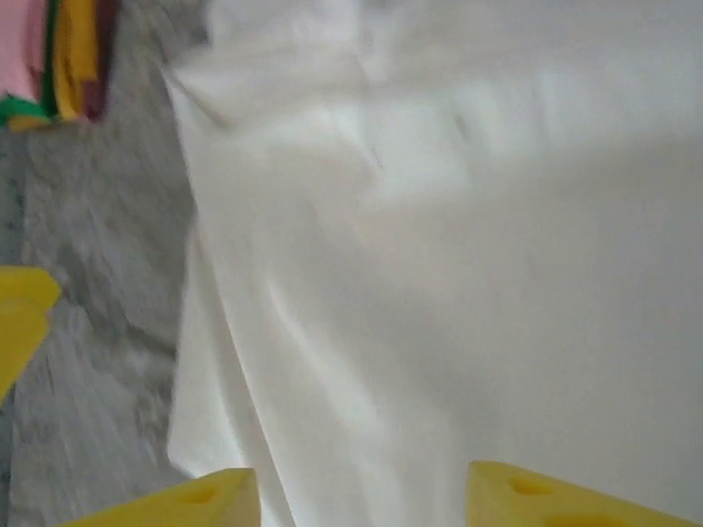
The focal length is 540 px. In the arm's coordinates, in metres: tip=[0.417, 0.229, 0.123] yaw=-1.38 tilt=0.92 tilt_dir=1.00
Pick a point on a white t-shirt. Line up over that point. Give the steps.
White t-shirt: at (508, 233)
Going straight down, the gripper lands at: (587, 429)
Gap right in the picture ≈ -0.020 m
Gap up in the picture ≈ 0.064 m
Picture right, in the arm's axes = (cos(yaw), sin(yaw)) = (cos(-1.38), sin(-1.38)) = (0.190, -0.982)
Picture up, in the arm's axes = (-sin(yaw), cos(yaw)) = (0.982, 0.190)
Move = gap right · picture right + gap up · picture up = -0.020 · (0.190, -0.982) + 0.064 · (0.982, 0.190) = (0.059, 0.032) m
Target = tip + move = (0.417, 0.229) + (0.059, 0.032) = (0.476, 0.261) m
Length of the move = √(0.059² + 0.032²) = 0.067 m
Lined up before moving (within 0.02 m)? 0.067 ≥ 0.02, so no
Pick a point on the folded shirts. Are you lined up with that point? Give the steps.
Folded shirts: at (39, 32)
Going straight down, the gripper lands at: (587, 429)
Gap right in the picture ≈ -0.353 m
Gap up in the picture ≈ 0.269 m
Picture right, in the arm's axes = (cos(yaw), sin(yaw)) = (cos(-1.38), sin(-1.38)) = (0.190, -0.982)
Picture up, in the arm's axes = (-sin(yaw), cos(yaw)) = (0.982, 0.190)
Move = gap right · picture right + gap up · picture up = -0.353 · (0.190, -0.982) + 0.269 · (0.982, 0.190) = (0.197, 0.398) m
Target = tip + move = (0.417, 0.229) + (0.197, 0.398) = (0.614, 0.627) m
Length of the move = √(0.197² + 0.398²) = 0.444 m
Lined up (within 0.02 m)? 0.444 ≥ 0.02, so no
